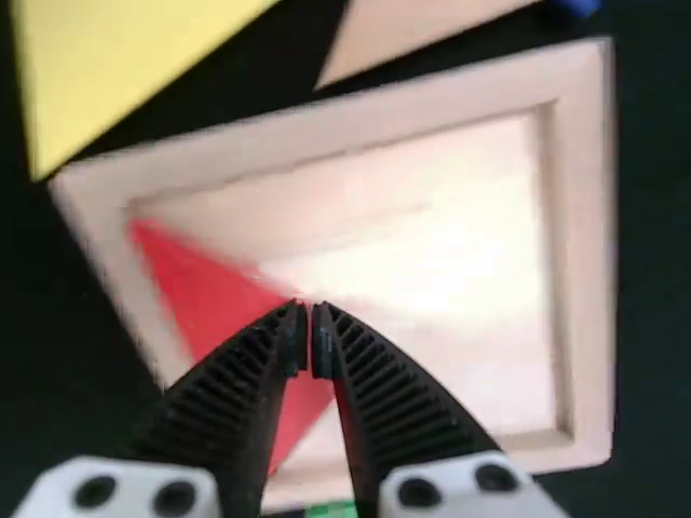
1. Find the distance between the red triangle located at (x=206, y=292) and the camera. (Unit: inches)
~5.3 inches.
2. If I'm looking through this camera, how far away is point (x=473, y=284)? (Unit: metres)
~0.141 metres.
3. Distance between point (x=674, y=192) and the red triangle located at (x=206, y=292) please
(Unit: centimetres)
~13.0 centimetres.
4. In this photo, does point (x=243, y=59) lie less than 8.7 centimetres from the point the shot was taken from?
No.
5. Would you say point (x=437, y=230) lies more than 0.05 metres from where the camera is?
Yes.
